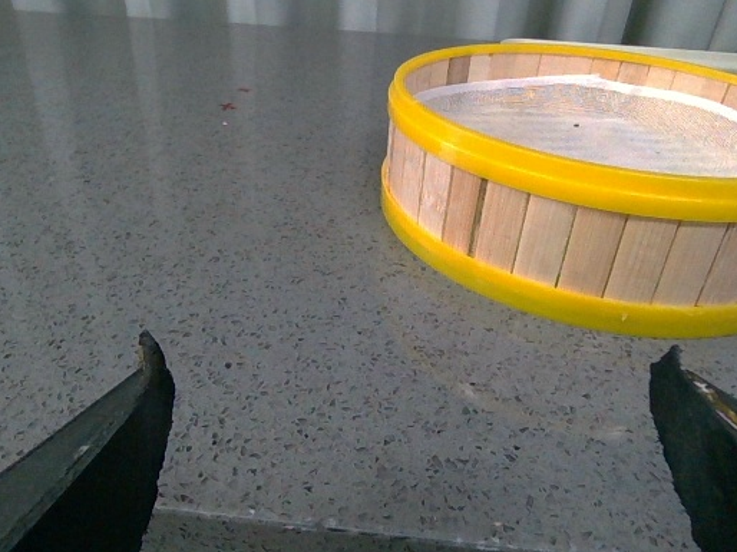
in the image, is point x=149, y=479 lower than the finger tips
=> yes
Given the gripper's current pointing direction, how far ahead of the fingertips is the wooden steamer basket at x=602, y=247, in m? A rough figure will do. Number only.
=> 0.11
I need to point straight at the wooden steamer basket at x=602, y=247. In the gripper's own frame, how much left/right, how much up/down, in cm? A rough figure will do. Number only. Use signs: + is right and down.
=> (8, 3)
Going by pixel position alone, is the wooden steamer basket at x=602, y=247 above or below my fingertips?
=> above
